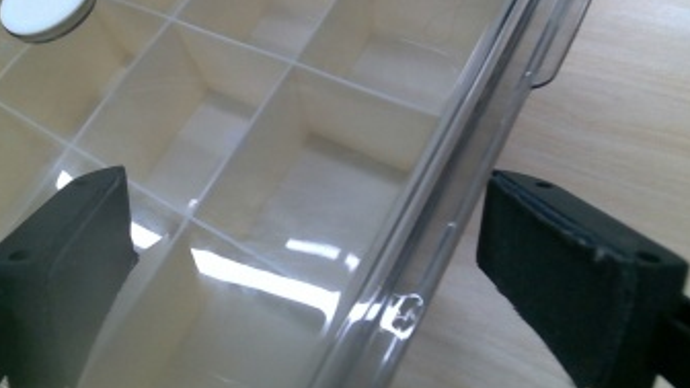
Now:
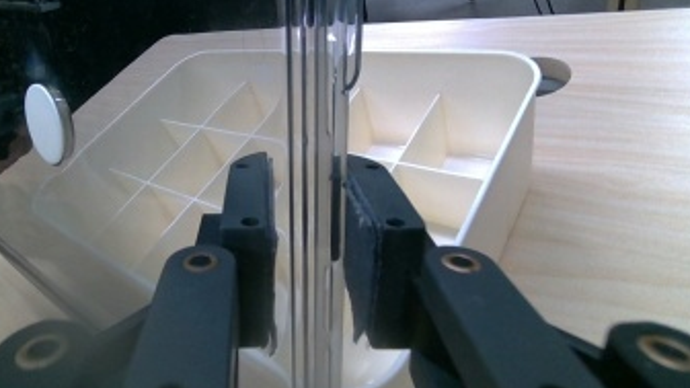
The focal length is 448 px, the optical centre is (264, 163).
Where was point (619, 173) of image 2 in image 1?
[587, 90]
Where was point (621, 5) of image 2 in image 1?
out of view
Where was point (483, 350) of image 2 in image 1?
on the gripper
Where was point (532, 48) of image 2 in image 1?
out of view
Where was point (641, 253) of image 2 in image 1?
hidden
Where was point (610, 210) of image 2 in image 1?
[568, 145]
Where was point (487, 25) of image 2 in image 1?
out of view
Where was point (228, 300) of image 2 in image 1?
on the gripper
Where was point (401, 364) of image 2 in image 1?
out of view
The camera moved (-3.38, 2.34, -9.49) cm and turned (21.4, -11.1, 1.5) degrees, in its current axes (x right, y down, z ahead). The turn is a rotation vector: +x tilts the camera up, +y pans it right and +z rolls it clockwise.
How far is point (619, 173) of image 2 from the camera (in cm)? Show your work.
Same point in image 1: (587, 90)
Lens distortion: small
Without the rotation = (587, 90) rotated by (-21.4, 11.1, -1.5) degrees = (745, 251)
Parallax in x = 745 - 619 = 126 px
Pixels from centre = 745 - 264 = 481 px
Depth = (focal length × move right - pixels from centre × move ahead) / parallax = (448 × (-3.38) - 481 × (-9.49)) / 126 = (-1514.24 - (-4564.69)) / 126 = 3050.45 / 126 = 24.2 cm
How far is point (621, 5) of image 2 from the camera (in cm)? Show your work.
Same point in image 1: out of view, so can't triangulate
Estimated depth ≈ 123.9 cm
